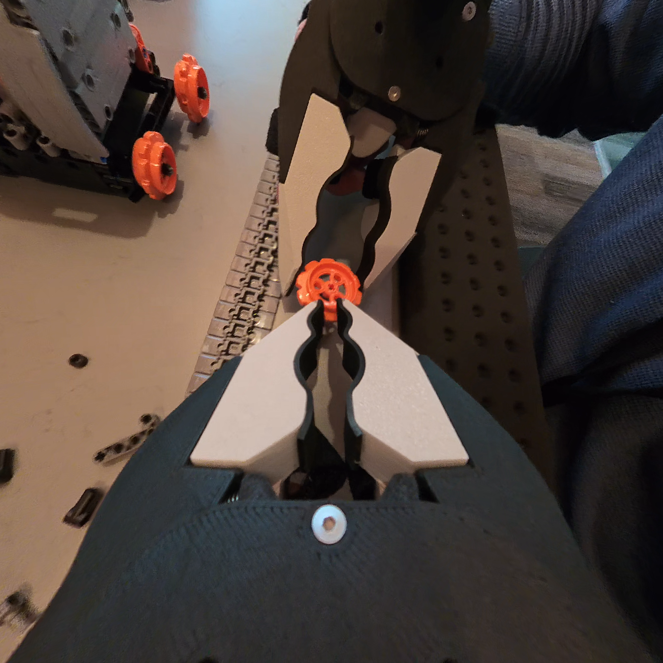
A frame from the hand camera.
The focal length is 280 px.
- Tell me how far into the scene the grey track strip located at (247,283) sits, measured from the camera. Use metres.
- 0.189 m
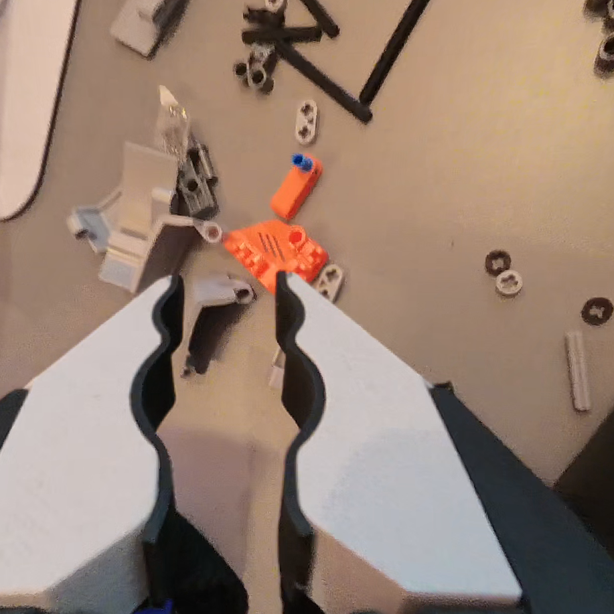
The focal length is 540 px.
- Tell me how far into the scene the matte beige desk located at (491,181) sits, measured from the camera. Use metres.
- 0.187 m
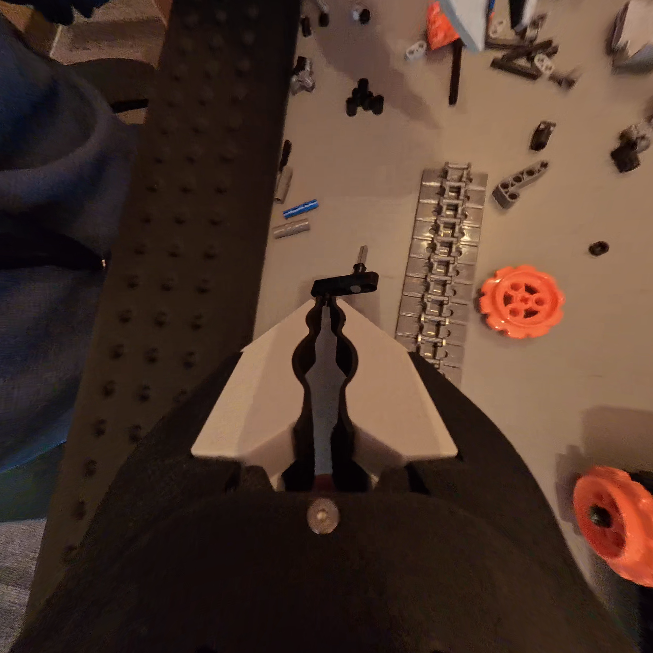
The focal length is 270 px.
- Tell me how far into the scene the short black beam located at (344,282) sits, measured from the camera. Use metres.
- 0.147 m
